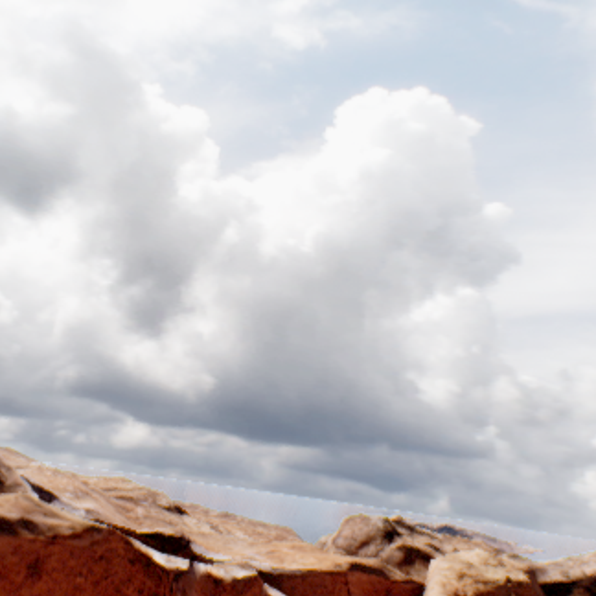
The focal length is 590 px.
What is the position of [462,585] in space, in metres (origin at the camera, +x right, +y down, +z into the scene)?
(8.96, 16.61, 40.81)

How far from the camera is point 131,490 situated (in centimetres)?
4908

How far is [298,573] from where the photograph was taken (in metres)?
36.3

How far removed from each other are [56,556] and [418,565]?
151 feet

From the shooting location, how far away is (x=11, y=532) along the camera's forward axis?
11851 millimetres

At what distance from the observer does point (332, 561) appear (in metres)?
39.5

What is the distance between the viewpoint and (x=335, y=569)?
38.3 m

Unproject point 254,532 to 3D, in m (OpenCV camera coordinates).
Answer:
(-5.87, 25.09, 69.79)

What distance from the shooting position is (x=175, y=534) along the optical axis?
3571cm

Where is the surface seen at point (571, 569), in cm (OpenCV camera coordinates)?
(1866, 1888, 5091)

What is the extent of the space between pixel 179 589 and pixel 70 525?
4599mm

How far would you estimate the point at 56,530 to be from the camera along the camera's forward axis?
12.9 m

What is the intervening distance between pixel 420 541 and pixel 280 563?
85.2 ft

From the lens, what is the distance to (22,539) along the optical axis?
11.9 meters

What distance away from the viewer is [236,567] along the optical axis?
22.0 m
